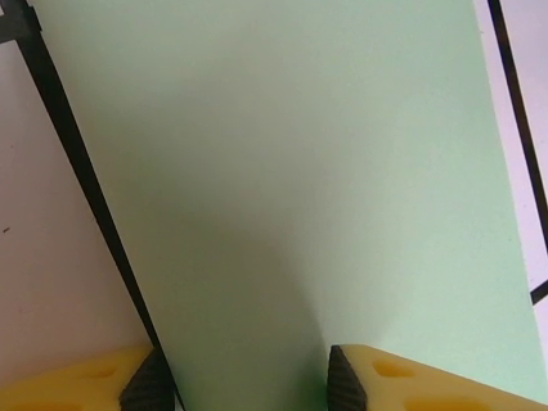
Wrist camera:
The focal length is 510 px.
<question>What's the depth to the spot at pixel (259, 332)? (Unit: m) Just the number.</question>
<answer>0.099</answer>
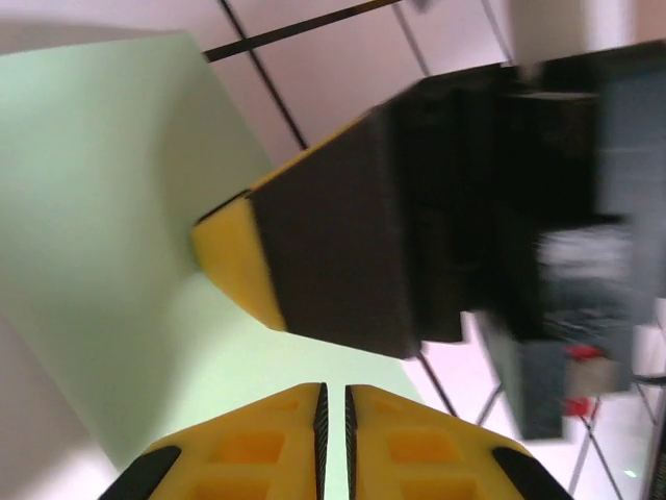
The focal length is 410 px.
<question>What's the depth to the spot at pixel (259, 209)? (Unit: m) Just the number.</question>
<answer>0.093</answer>
